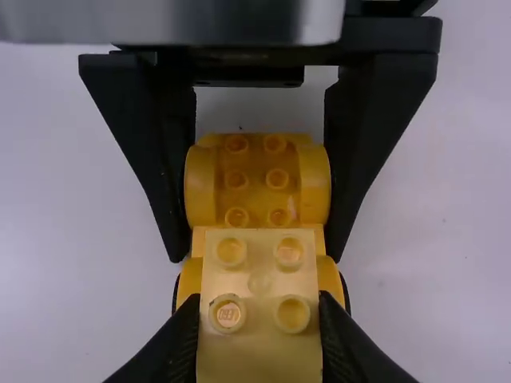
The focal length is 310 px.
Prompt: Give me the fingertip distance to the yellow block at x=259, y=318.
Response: 15 mm.

